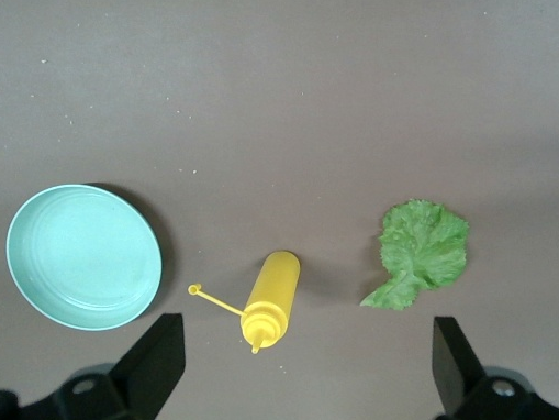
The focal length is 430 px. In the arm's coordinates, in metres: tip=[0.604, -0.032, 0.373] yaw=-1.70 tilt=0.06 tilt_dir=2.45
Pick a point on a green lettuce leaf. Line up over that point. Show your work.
Green lettuce leaf: at (422, 240)
Going straight down, the gripper lands at: (339, 168)
Gap right in the picture ≈ 0.104 m
Gap up in the picture ≈ -0.092 m
Picture right, in the arm's axes = (cos(yaw), sin(yaw)) = (cos(-1.70), sin(-1.70)) = (-0.129, -0.992)
Picture up, in the arm's axes = (-sin(yaw), cos(yaw)) = (0.992, -0.129)
Move = gap right · picture right + gap up · picture up = 0.104 · (-0.129, -0.992) + (-0.092) · (0.992, -0.129) = (-0.105, -0.091) m
Target = tip + move = (0.604, -0.032) + (-0.105, -0.091) = (0.499, -0.123) m
Distance to move = √((-0.105)² + (-0.091)²) = 0.139 m
Already lined up (within 0.02 m)? 0.139 ≥ 0.02, so no
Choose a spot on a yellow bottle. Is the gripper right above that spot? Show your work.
Yellow bottle: at (268, 307)
Going straight down, the gripper lands at: (339, 168)
Gap right in the picture ≈ -0.070 m
Gap up in the picture ≈ -0.117 m
Picture right, in the arm's axes = (cos(yaw), sin(yaw)) = (cos(-1.70), sin(-1.70)) = (-0.129, -0.992)
Picture up, in the arm's axes = (-sin(yaw), cos(yaw)) = (0.992, -0.129)
Move = gap right · picture right + gap up · picture up = -0.070 · (-0.129, -0.992) + (-0.117) · (0.992, -0.129) = (-0.107, 0.085) m
Target = tip + move = (0.604, -0.032) + (-0.107, 0.085) = (0.497, 0.053) m
Distance to move = √((-0.107)² + 0.085²) = 0.137 m
Lined up (within 0.02 m)? 0.137 ≥ 0.02, so no
